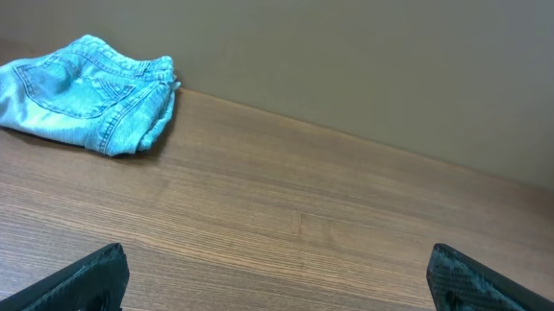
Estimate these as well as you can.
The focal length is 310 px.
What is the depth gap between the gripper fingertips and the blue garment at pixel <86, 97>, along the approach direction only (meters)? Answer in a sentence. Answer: The approach depth from the fingertips to the blue garment at pixel <86, 97> is about 0.341 meters.
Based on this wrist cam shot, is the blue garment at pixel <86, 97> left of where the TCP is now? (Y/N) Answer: Y
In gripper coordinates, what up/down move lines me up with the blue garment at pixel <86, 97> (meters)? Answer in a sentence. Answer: The gripper's vertical error to the blue garment at pixel <86, 97>, expressed in its own frame, is 0.050 meters down.
